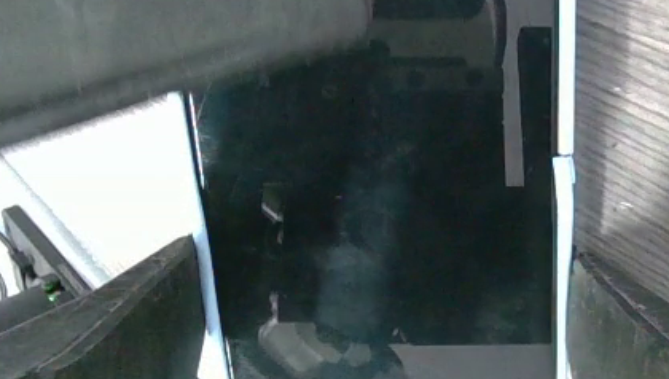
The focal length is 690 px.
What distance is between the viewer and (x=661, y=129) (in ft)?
0.400

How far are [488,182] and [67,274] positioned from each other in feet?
1.203

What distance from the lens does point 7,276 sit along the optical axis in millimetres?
546

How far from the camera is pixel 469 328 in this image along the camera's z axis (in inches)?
5.41

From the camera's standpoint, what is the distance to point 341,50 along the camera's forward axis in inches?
4.79

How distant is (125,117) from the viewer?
0.309 meters

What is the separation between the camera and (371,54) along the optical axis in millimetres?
122

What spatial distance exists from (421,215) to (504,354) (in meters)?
0.035

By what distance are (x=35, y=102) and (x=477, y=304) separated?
0.087 m

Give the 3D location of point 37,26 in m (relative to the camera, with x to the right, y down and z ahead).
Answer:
(-0.039, -0.022, 0.094)

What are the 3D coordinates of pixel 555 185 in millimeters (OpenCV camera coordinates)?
(42, -1, 127)

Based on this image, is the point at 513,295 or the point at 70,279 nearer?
the point at 513,295

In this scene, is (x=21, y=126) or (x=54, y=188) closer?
(x=21, y=126)

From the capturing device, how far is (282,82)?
0.410 feet

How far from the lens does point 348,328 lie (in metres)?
0.140

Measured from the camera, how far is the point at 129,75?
0.096 metres

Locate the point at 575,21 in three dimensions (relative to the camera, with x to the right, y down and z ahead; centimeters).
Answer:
(4.6, -3.2, 12.8)

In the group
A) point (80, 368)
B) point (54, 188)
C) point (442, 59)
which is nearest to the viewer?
point (80, 368)

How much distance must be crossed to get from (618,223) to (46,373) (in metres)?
0.106

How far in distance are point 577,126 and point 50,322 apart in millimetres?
101

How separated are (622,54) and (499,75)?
0.024 m

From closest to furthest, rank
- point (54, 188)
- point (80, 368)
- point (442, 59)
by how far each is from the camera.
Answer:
point (80, 368)
point (442, 59)
point (54, 188)
